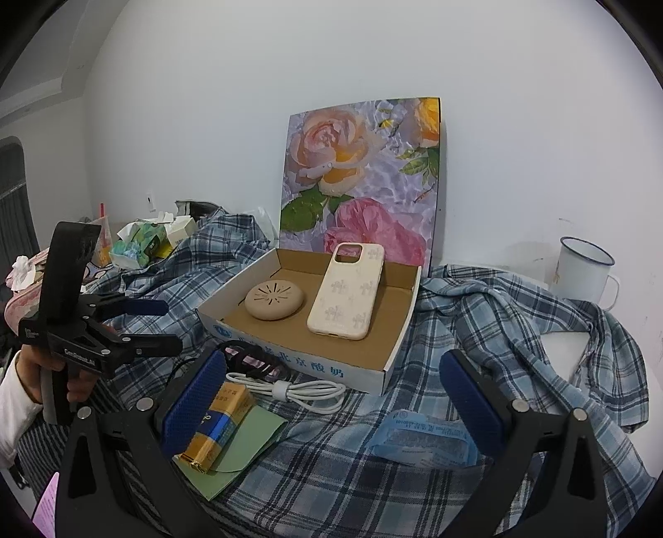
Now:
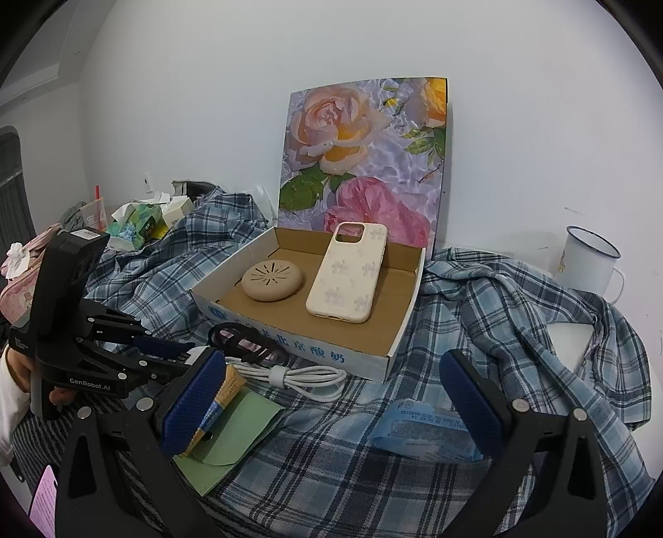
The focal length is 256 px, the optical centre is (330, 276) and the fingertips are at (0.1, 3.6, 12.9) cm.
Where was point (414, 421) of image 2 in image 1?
[408, 430]
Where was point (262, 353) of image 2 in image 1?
[266, 369]
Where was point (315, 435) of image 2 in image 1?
[316, 445]
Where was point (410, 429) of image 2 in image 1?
[404, 437]
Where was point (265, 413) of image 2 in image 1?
[269, 425]
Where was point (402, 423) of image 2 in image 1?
[397, 431]
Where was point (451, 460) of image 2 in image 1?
[446, 467]
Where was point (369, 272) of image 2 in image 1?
[367, 291]
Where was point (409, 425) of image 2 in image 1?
[404, 434]
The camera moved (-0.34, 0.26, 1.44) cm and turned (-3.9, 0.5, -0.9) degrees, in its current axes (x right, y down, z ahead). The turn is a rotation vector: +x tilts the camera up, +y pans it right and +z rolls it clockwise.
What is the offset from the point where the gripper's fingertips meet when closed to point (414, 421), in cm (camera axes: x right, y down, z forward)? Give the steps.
Match in image 1: (408, 430)
Lens distortion: noticeable, but triangulation still works here
With the camera's turn undone = (408, 430) rotated by (3.9, -0.5, 0.9) degrees = (401, 408)
Shift in x = 401 − 414 = -13 px
Pixels from centre = 401 − 330 = 71 px
Depth = (focal length × move right − pixels from centre × move ahead) ÷ shift = (256 × (-0.34) − 71 × 1.44) ÷ (-13) = (-87.04 − 102.24) ÷ (-13) = -189.28 ÷ (-13) = 14.6 cm
Right of the camera ≈ 5.6 cm
Down from the camera ≈ 9.9 cm
Offset = (right, down, depth) − fingertips = (5.6, 9.9, 14.6) − (0.1, 3.6, 12.9) = (5.5, 6.3, 1.7) cm
Between the fingers? no
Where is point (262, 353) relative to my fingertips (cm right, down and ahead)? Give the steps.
Match in image 1: (266, 369)
Lens distortion: small
With the camera's turn undone = (266, 369) rotated by (3.9, -0.5, 0.9) degrees = (264, 349)
Shift in y = 349 − 353 = -4 px, too small to triangulate
Estimated depth ≈ 22.5 cm
Right of the camera ≈ -6.3 cm
Down from the camera ≈ 7.2 cm
Offset = (right, down, depth) − fingertips = (-6.3, 7.2, 22.5) − (0.1, 3.6, 12.9) = (-6.4, 3.6, 9.6) cm
Between the fingers? no
